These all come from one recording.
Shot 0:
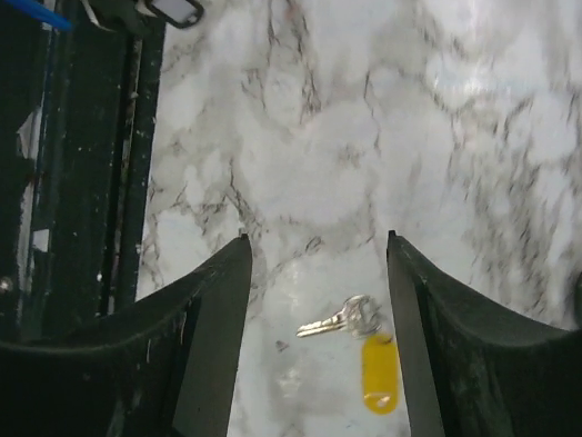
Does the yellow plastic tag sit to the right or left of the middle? right
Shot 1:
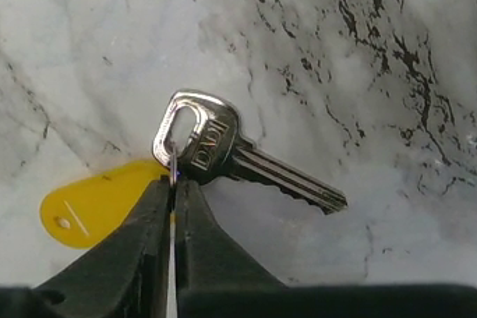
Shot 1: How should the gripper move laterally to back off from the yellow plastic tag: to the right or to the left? right
